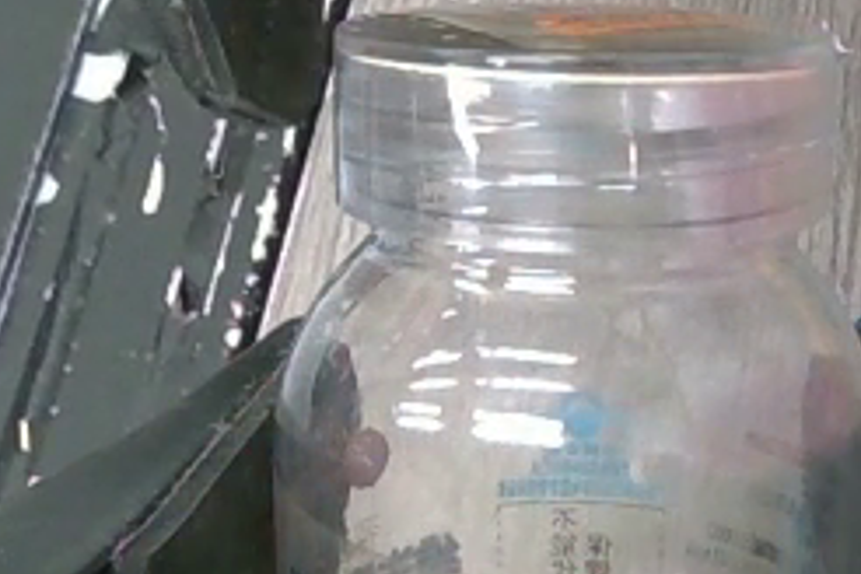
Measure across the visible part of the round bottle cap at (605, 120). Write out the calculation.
Real span ≈ 3.7 cm
Endpoints: (337, 120), (834, 120)
Span in the image = 834 − 337 = 497 px
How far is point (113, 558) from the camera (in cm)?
8.4
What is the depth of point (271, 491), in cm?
11.6
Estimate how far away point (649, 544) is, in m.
0.10
